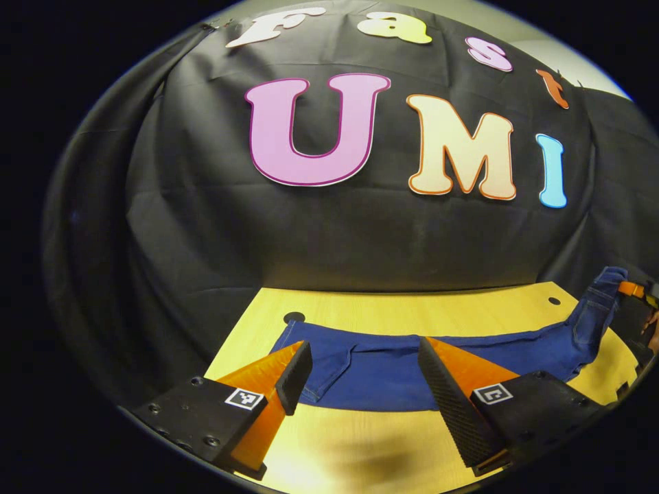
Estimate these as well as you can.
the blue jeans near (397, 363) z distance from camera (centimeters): 32.9
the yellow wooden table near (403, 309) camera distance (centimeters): 51.8
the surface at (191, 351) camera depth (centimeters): 61.8
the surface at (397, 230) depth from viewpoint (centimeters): 49.5
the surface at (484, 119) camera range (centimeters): 35.6
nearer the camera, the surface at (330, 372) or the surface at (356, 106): surface at (330, 372)
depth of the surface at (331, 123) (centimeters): 39.7
